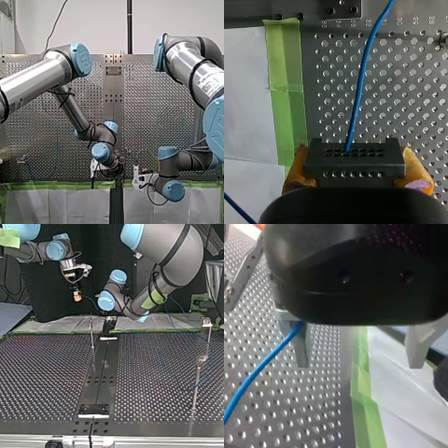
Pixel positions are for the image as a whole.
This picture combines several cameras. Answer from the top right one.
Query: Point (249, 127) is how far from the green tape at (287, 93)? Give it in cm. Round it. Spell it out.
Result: eight centimetres
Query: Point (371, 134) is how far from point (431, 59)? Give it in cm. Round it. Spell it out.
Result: thirteen centimetres
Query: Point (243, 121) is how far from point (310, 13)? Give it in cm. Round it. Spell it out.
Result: nineteen centimetres
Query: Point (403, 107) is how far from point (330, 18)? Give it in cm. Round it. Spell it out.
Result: sixteen centimetres
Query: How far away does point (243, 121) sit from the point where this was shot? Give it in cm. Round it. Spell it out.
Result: forty-four centimetres
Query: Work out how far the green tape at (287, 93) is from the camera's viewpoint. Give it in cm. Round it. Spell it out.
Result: forty-two centimetres
